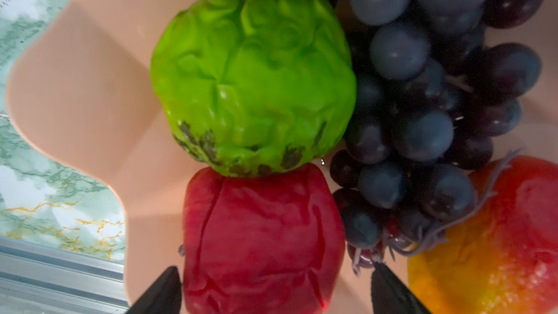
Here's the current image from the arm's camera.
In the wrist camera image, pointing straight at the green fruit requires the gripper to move up.
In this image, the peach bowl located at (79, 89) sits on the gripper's left.
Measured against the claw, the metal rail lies left.
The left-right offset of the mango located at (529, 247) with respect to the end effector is eight centimetres to the right.
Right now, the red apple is two centimetres from the gripper tips.
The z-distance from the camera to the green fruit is seven centimetres.
